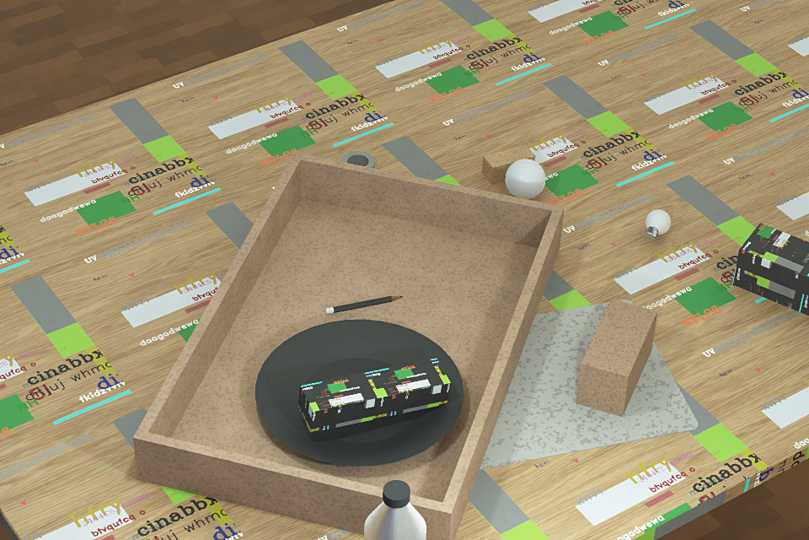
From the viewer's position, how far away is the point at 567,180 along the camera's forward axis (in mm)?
2768

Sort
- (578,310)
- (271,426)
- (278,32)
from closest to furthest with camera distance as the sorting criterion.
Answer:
(271,426)
(578,310)
(278,32)

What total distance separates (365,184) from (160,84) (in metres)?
0.456

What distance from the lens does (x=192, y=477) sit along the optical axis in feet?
7.399

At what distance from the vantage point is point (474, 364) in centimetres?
245.7

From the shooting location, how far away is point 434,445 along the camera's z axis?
234.2cm

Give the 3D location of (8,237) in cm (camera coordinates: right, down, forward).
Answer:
(-56.5, -4.6, 263.4)

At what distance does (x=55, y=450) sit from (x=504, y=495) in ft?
1.856

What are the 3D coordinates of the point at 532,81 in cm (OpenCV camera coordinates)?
(20.4, -30.1, 295.9)

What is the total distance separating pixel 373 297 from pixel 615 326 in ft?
1.144

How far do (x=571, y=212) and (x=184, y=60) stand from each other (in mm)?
1641

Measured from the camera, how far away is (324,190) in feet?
8.823

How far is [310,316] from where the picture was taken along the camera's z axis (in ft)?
8.266

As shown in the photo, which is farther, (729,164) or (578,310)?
(729,164)

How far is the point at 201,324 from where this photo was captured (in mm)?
2396

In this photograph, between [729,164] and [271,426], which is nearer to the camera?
[271,426]

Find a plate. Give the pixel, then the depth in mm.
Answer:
(346, 359), 2453 mm

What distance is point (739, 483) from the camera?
231.4 centimetres
